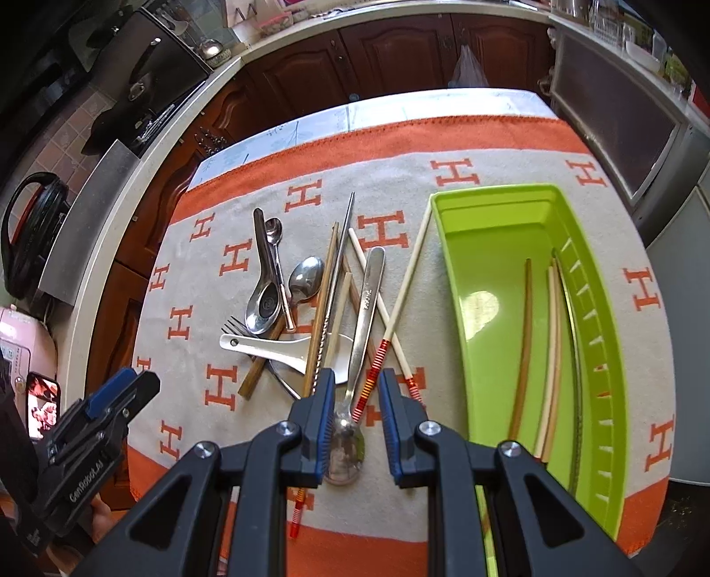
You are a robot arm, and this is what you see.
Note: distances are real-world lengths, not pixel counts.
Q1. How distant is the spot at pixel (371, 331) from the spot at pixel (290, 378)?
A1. The distance is about 8.1 centimetres.

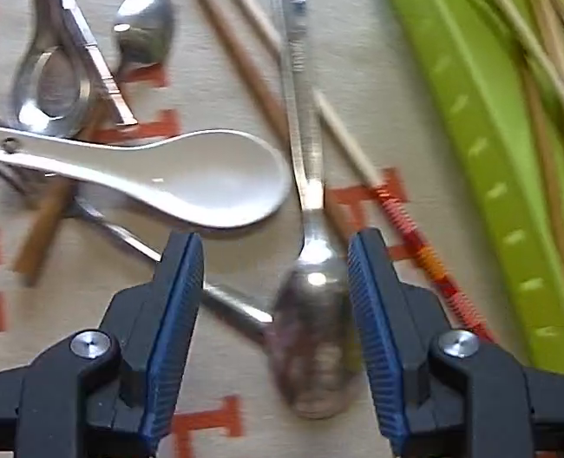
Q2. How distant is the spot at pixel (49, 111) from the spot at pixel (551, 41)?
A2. The distance is about 25.2 centimetres.

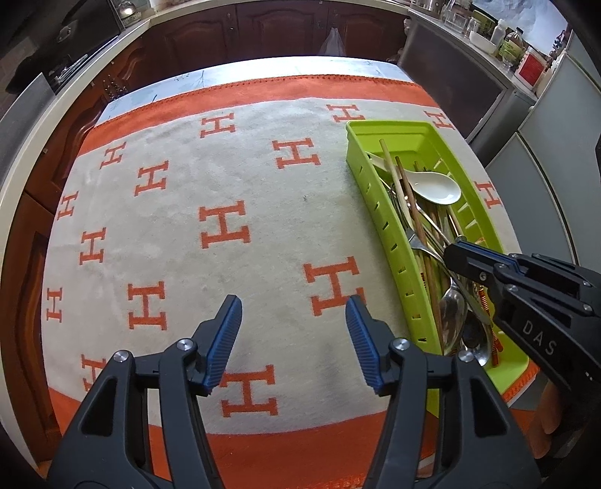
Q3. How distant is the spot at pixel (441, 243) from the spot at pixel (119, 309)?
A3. The distance is about 31.8 centimetres.

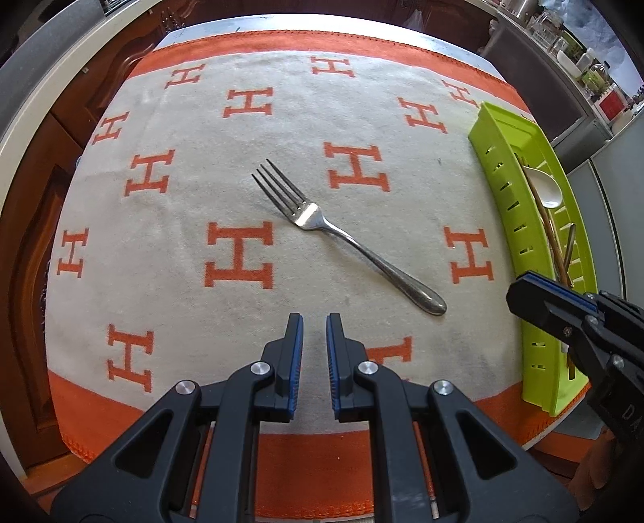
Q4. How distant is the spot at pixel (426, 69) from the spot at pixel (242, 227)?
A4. The distance is about 31.5 centimetres.

